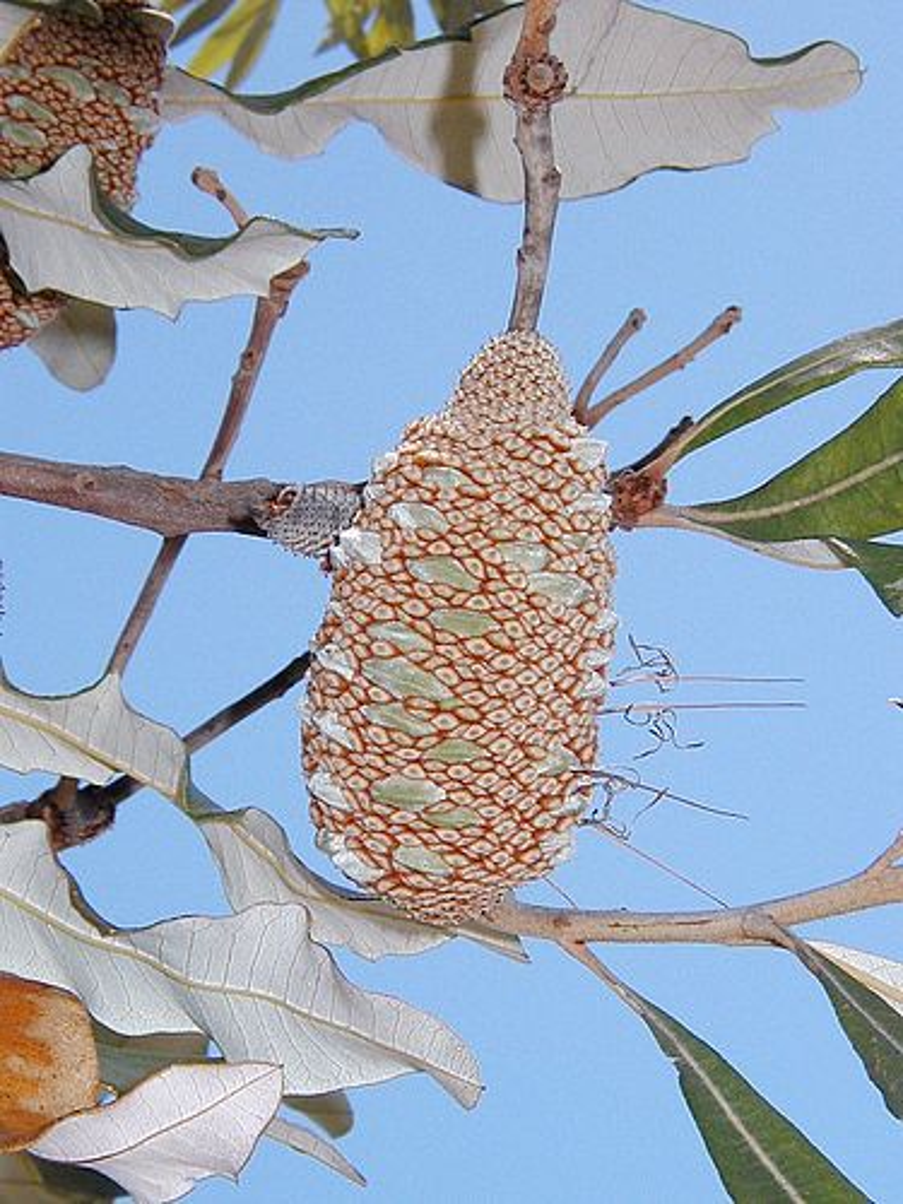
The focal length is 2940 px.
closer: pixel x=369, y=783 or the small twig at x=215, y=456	Pixel x=369, y=783.
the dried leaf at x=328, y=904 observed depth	0.57m.
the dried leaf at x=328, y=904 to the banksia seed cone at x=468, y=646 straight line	0.08m.
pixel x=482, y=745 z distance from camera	0.52m.
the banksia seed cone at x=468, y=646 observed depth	0.52m.
